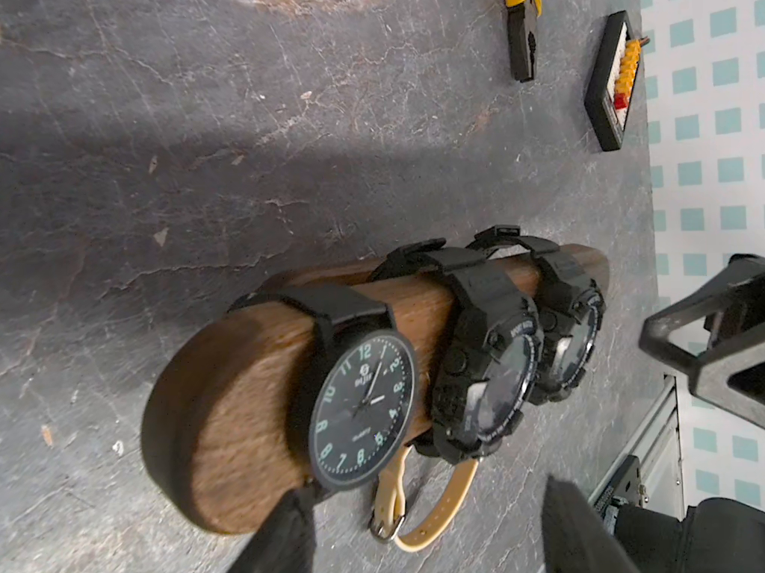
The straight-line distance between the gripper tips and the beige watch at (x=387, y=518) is 6.8 inches.
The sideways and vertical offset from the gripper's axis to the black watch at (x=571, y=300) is 2.4 inches to the right and 1.1 inches down.
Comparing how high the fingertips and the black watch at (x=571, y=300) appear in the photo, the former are lower.
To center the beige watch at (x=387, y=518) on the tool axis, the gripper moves 0.7 inches to the left and 5.5 inches down.
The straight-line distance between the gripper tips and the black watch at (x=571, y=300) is 5.1 inches.
